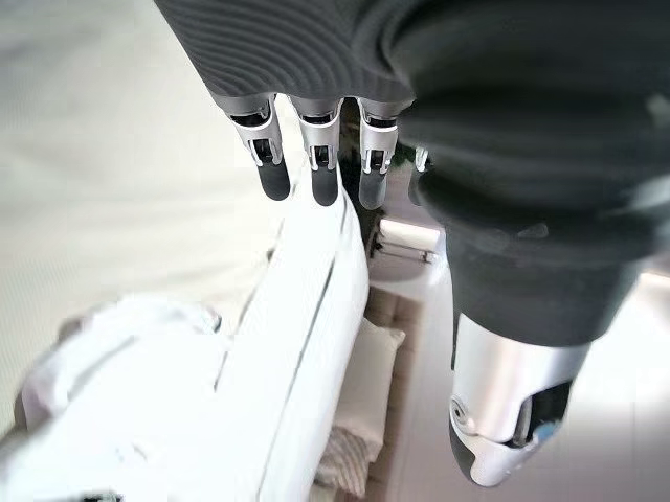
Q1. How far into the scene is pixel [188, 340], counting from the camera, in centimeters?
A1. 43.4 centimeters

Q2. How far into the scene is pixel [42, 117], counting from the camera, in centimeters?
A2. 29.4 centimeters

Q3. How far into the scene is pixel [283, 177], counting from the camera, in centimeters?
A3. 16.9 centimeters

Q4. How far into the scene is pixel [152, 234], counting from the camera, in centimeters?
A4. 37.1 centimeters

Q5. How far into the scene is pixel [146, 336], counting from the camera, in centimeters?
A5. 36.7 centimeters

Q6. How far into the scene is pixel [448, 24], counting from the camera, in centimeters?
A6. 4.9 centimeters

